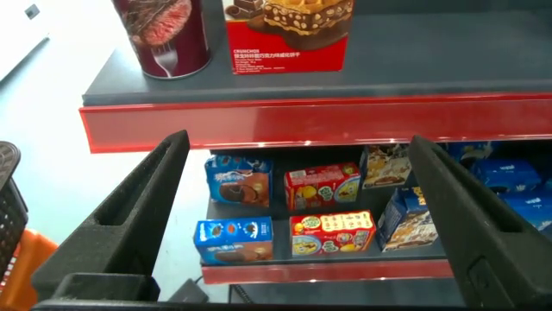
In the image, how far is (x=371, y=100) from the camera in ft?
0.749

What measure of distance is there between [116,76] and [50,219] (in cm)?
153.2

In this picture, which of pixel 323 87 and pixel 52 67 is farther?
pixel 52 67

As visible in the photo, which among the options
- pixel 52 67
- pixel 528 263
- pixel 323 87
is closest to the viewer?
pixel 528 263

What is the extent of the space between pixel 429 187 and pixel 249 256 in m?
0.459

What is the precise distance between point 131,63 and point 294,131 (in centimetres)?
16.5

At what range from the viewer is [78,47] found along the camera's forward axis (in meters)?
2.359

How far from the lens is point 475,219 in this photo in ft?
0.273

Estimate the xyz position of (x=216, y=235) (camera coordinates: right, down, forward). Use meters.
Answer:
(-0.103, 0.132, 0.491)

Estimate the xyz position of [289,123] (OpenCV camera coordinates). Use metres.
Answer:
(0.012, -0.030, 0.237)

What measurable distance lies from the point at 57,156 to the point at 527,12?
2039mm

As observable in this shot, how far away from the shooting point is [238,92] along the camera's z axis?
0.231 meters

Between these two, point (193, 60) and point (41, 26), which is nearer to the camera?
point (193, 60)

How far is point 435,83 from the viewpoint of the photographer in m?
0.229

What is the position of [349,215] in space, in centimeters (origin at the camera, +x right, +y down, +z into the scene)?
(13.5, 10.2, 51.1)

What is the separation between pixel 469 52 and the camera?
0.260 metres

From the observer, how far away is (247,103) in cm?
22.8

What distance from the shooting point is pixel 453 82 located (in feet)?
0.752

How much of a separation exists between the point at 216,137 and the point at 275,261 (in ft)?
1.182

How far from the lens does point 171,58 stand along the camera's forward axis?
0.233 m

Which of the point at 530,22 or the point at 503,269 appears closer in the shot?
the point at 503,269

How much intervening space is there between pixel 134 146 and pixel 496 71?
1.050ft

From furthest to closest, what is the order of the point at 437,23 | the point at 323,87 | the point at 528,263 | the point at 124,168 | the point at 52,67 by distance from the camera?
the point at 52,67
the point at 124,168
the point at 437,23
the point at 323,87
the point at 528,263
